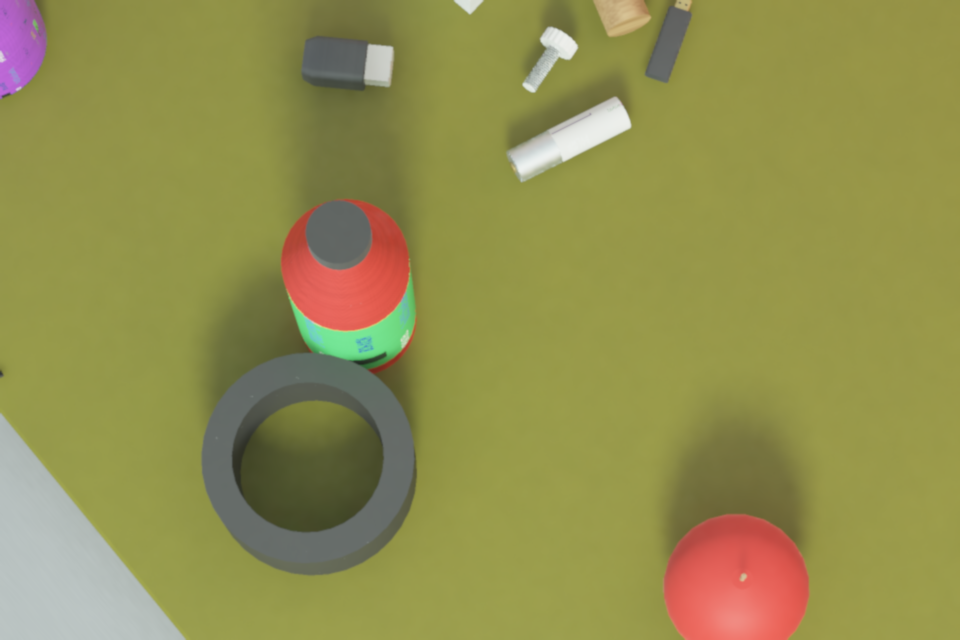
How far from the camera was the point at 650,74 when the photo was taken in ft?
4.697

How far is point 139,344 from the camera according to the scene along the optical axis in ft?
4.616

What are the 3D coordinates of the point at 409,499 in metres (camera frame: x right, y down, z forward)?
(-0.036, 0.091, 1.364)

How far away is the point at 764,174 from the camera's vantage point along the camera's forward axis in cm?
142.5

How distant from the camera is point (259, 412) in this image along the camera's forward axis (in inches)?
54.06

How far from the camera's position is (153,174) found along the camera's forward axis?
56.19 inches

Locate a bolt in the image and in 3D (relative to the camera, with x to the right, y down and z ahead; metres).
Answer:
(551,54), at (0.038, -0.141, 1.427)

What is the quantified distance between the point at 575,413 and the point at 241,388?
176 mm

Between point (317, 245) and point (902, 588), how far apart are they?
0.366 m

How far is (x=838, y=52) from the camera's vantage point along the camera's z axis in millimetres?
1440

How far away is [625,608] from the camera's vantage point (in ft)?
4.511

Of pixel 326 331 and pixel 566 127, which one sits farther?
pixel 566 127

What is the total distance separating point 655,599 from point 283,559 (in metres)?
0.193

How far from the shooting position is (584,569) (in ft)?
4.526

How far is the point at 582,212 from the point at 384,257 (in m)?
0.187

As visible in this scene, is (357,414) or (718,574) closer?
(718,574)

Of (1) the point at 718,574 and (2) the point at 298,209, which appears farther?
(2) the point at 298,209

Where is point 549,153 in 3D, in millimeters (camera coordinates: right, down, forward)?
(36, -87, 1411)
